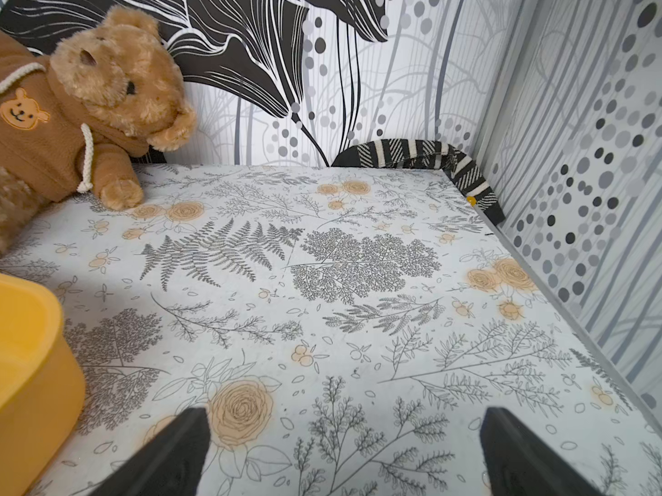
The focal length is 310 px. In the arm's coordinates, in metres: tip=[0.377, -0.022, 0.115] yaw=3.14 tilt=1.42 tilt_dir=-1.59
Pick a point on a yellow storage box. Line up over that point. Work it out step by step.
Yellow storage box: pixel (26, 379)
Where the gripper would land: below the image
Offset right in the image ≈ -0.136 m
Offset up in the image ≈ 0.027 m
Image right, in the arm's axes = (cos(yaw), sin(yaw)) = (cos(3.14), sin(3.14)) = (-1.000, 0.002)
Image up, in the arm's axes = (-sin(yaw), cos(yaw)) = (-0.002, -1.000)
Move = offset right · image right + offset up · image up = -0.136 · (-1.000, 0.002) + 0.027 · (-0.002, -1.000) = (0.136, -0.027) m
New position = tip + move = (0.377, -0.022) + (0.136, -0.027) = (0.513, -0.049) m
Distance to move = √(0.136² + (-0.027)²) = 0.139 m
Lined up before moving (within 0.02 m)? 0.139 ≥ 0.02, so no
